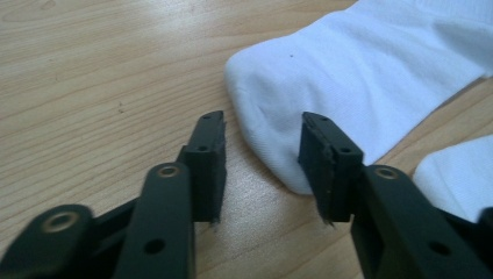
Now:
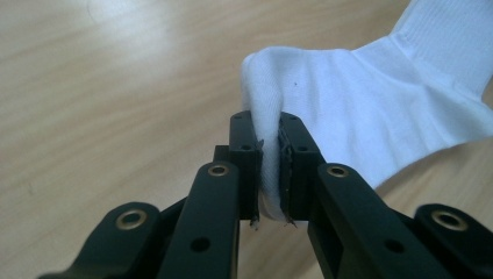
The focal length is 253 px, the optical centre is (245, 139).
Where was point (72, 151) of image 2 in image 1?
[170, 72]
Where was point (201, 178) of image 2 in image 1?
on the gripper
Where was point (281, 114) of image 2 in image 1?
moved
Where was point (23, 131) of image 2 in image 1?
[112, 41]
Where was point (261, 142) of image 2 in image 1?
moved
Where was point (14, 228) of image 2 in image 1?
[100, 151]
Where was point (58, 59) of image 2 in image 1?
out of view
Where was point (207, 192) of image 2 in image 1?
on the gripper
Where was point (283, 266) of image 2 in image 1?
hidden
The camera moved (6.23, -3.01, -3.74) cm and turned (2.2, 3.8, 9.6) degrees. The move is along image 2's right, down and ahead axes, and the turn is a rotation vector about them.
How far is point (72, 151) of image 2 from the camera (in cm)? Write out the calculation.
Same point in image 1: (170, 72)
Lens distortion: small
Corrected for the turn = (170, 72) rotated by (-2.2, -3.8, -9.6) degrees = (143, 96)
Disparity in x = 143 - 72 = 71 px
Pixels from centre = 143 - 245 = -102 px
Depth = (focal length × move right - pixels from centre × move ahead) / disparity = (253 × 6.23 - (-102) × (-3.74)) / 71 = (1576.19 - 381.48) / 71 = 1194.71 / 71 = 16.8 cm
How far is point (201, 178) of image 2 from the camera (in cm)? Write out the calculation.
Same point in image 1: it moves with the camera, so can't triangulate
Depth by eye ≈ 7.4 cm
